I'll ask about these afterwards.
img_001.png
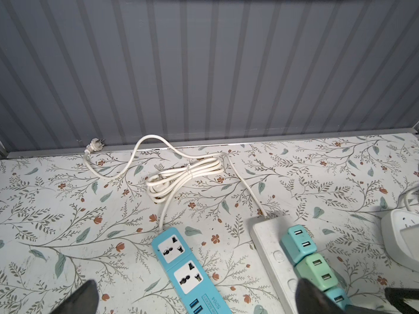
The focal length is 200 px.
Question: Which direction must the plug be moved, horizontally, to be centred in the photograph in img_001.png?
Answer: left

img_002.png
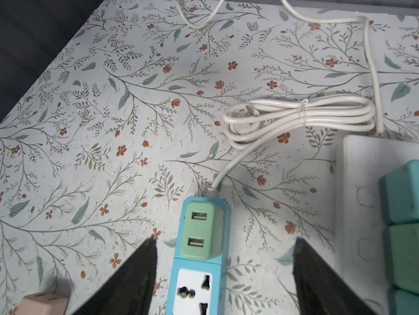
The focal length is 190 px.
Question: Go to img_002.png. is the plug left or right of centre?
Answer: right

